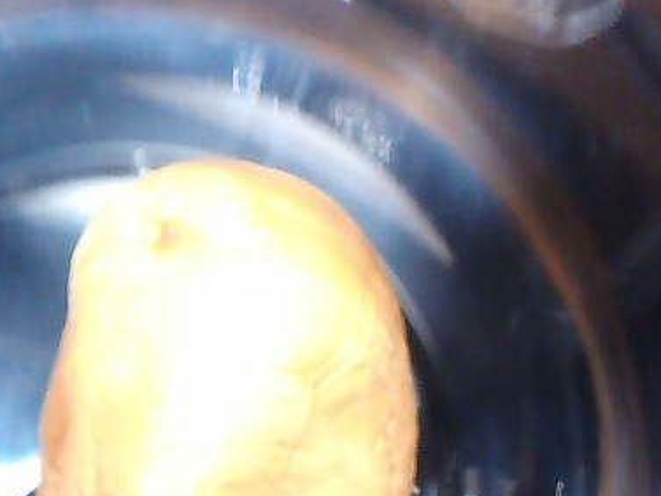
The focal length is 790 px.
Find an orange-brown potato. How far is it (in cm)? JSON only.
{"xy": [225, 453], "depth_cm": 8.5}
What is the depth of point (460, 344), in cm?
16.4
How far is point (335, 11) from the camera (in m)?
0.14
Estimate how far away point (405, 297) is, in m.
0.17
